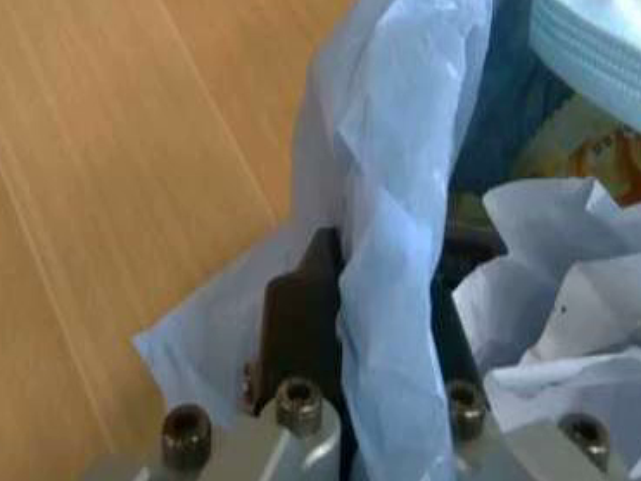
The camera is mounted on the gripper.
Quick one: depth of point (614, 25)? I need it in millimeters. Answer: Approx. 126 mm
From where this photo was taken, how far away is the light-blue bag seen at (408, 104)? I need it in millimeters. Answer: Approx. 104 mm
Is point (451, 25) nearer the camera than point (190, 56), or is it the reverse? Answer: Point (451, 25)
